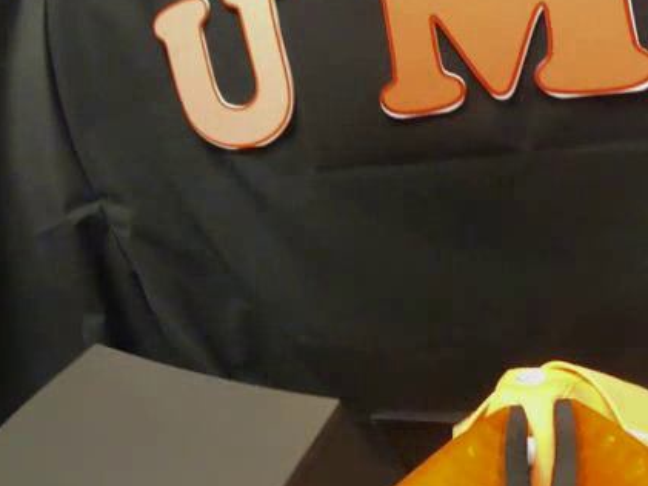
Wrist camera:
Input: What is the distance between the camera and the spot at (319, 128)? Give it in cm. Format: JSON
Output: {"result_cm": 76.5}
Input: Now determine: the spot at (162, 265) or the spot at (287, 39), which is farther from the camera? Format: JSON
Output: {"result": "spot at (162, 265)"}
Input: What's the distance from my viewpoint to the spot at (420, 383)? Give it in cm. Format: JSON
Output: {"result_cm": 92.3}
Input: What is the distance between the camera and the spot at (324, 482)? Give it in cm. Format: JSON
Output: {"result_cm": 36.0}
Input: For the log: distance between the spot at (214, 157) and the spot at (259, 291)? Give it in cm. Format: JSON
Output: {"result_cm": 31.4}
